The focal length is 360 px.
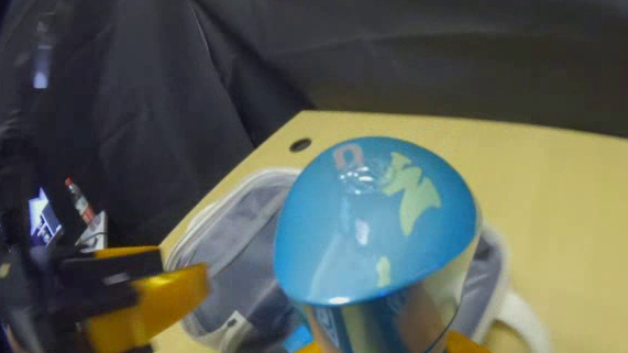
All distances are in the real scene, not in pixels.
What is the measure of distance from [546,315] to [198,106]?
883mm

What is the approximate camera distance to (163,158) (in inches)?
41.12

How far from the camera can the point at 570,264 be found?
316mm

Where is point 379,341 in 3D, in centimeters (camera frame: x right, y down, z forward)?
(1.2, 3.6, 6.3)

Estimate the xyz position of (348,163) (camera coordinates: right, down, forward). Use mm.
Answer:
(7, -3, 74)

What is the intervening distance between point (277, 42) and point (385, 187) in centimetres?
74.0

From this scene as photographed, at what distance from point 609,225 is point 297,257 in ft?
1.473

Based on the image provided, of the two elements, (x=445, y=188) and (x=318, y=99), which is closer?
(x=445, y=188)

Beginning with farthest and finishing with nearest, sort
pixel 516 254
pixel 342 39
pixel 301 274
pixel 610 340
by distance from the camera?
pixel 342 39 → pixel 516 254 → pixel 610 340 → pixel 301 274

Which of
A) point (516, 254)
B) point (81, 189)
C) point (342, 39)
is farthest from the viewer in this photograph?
point (81, 189)

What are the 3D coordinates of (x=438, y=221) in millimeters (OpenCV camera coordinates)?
(22, 9, 61)

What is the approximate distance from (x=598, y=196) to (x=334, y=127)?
0.519 m

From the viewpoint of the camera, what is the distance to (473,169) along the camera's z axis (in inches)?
19.59

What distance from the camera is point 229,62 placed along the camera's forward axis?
786 mm

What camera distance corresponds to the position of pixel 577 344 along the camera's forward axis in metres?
0.244

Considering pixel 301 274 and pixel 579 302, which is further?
pixel 579 302

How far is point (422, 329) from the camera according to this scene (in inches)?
2.56

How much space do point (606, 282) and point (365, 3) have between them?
2.117ft

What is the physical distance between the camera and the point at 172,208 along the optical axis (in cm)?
119.5

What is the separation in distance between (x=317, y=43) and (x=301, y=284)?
0.725m

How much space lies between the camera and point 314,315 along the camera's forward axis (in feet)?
0.201

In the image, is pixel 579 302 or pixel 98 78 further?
pixel 98 78

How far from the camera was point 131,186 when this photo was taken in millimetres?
1172
